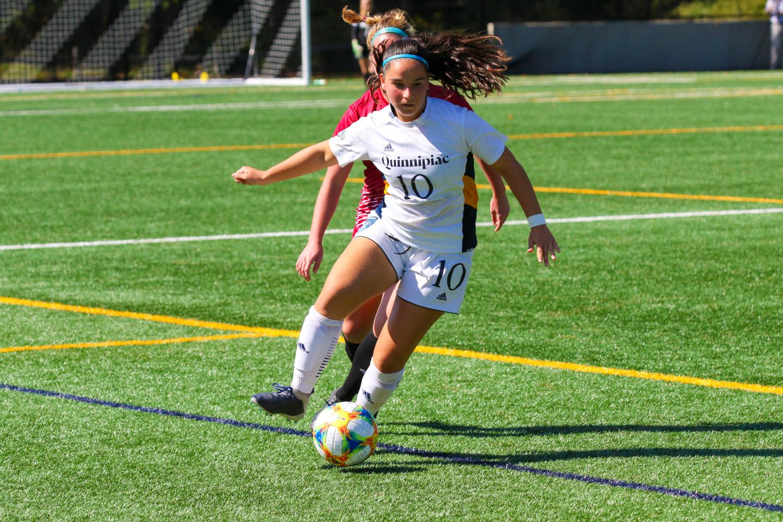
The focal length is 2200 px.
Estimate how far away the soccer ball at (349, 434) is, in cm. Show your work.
Edge pixels: (312, 434), (378, 434)
Real span ≈ 26.1 cm
Span in pixels = 378 − 312 = 66 px
Depth = focal length × real span ÷ span in pixels = 2200 × 26.1 ÷ 66 = 870.0 cm
